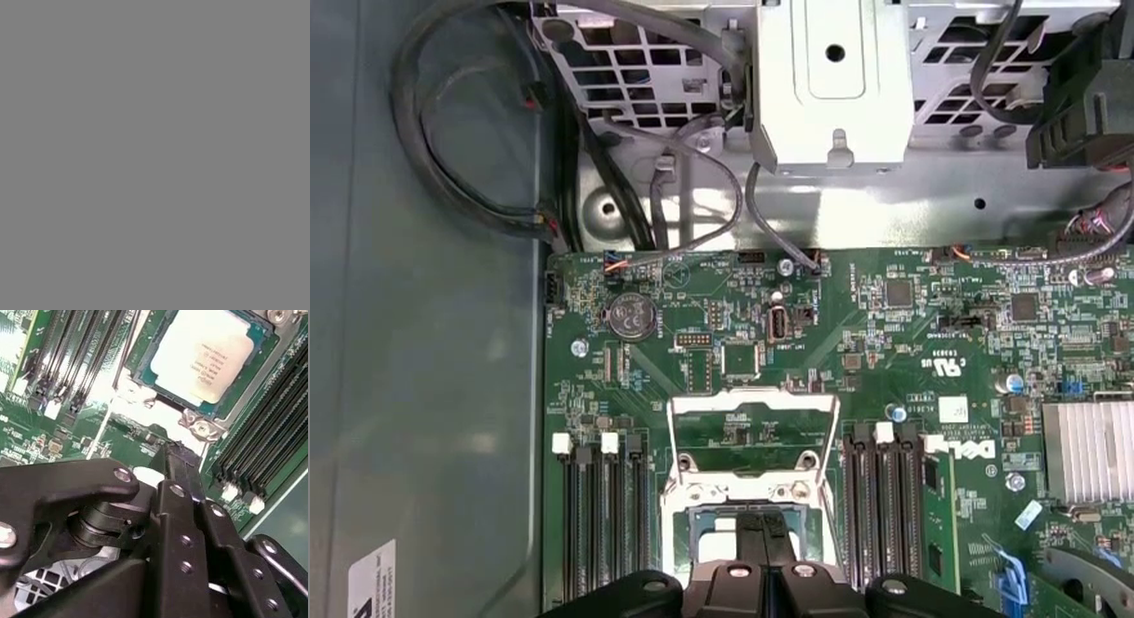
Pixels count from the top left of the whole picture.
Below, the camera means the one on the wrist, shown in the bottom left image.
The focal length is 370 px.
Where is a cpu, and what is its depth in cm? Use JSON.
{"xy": [212, 350], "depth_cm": 18.7}
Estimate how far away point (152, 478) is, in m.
0.138
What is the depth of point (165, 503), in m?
0.113
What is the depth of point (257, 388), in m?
0.205
